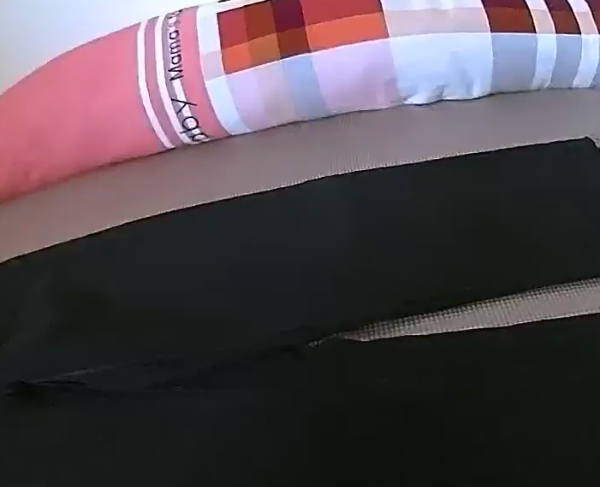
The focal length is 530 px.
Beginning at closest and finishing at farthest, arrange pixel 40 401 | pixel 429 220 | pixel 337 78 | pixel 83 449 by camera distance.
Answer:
pixel 83 449
pixel 40 401
pixel 429 220
pixel 337 78

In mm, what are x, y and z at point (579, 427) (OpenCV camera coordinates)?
(137, 89, 222)

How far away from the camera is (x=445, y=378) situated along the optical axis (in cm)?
26.6

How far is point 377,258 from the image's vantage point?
35.5 centimetres

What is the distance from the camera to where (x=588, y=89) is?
54.7 centimetres

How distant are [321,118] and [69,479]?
1.449 ft

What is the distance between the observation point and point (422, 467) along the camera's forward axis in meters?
0.23

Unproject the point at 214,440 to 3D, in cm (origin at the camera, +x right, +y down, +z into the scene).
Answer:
(-4.9, 10.3, 26.7)

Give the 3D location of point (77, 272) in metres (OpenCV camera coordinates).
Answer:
(-0.194, 0.017, 0.430)

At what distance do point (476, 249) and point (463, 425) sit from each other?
0.464 ft

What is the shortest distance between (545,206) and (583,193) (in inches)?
1.57

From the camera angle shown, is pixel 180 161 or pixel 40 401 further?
pixel 180 161

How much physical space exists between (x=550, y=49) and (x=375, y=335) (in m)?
0.40

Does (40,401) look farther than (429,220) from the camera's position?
No

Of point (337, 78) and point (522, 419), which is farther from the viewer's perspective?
point (337, 78)

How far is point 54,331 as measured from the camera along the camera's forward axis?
0.37 metres

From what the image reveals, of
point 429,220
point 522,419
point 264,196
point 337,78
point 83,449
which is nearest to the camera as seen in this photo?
point 522,419

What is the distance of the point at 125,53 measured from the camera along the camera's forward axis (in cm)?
55.2

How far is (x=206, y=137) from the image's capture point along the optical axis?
58.1 centimetres

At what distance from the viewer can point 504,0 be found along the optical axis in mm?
490

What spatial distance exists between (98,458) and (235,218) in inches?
8.92

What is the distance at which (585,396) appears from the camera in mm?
235

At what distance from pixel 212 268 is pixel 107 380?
0.11 m
